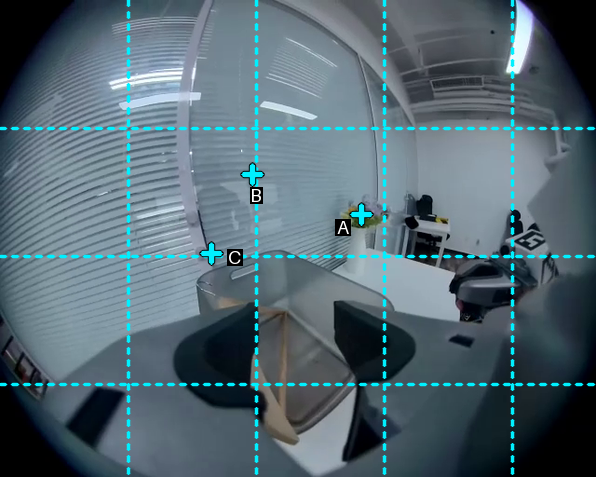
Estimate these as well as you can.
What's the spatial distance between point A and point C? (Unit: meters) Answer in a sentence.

It comes to 0.583 metres.

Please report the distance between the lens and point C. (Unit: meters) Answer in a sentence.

The camera is 0.368 metres from point C.

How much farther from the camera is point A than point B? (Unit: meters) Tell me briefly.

Just about 0.171 metres.

